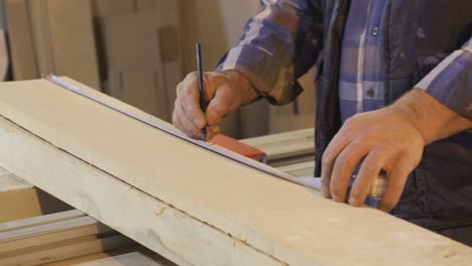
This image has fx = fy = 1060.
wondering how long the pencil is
0.14 metres
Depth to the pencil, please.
1.47 metres
